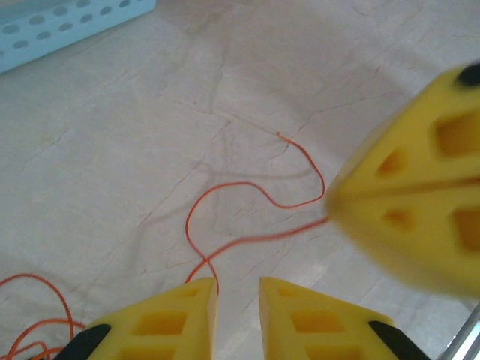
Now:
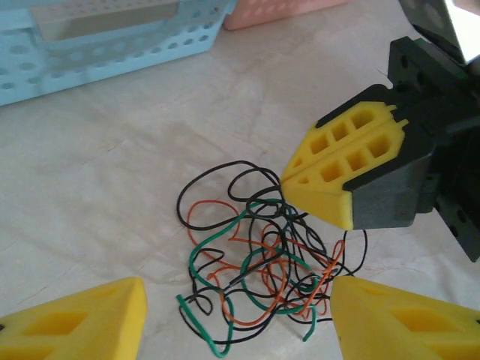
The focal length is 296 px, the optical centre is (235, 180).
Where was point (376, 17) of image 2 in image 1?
out of view
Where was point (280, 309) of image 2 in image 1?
hidden
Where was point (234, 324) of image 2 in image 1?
hidden
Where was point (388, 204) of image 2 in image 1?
moved
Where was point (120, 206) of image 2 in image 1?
[75, 203]
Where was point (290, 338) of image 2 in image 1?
hidden
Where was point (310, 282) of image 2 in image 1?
moved
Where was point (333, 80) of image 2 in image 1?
[302, 28]
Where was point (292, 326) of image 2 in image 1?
hidden
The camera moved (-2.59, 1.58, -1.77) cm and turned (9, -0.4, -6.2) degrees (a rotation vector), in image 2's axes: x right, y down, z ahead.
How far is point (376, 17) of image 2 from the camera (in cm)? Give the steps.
Match in image 1: out of view, so can't triangulate
Depth by eye ≈ 37.6 cm
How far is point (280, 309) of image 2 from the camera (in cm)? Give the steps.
Match in image 1: hidden, so can't triangulate
Depth by eye ≈ 22.0 cm
